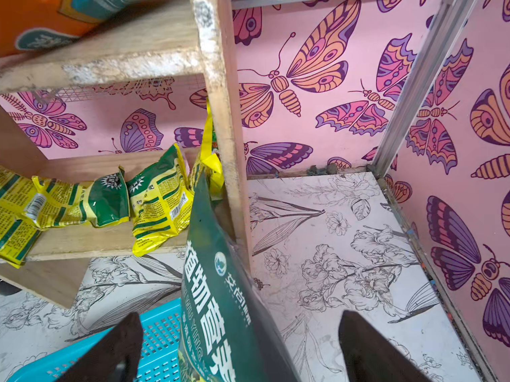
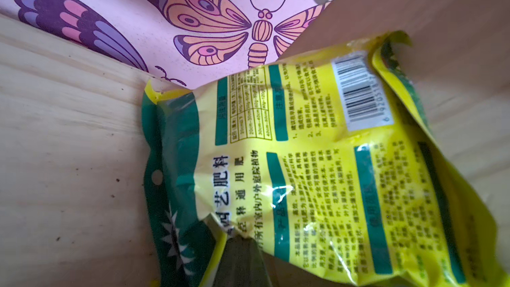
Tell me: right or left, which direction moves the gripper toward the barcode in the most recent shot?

right

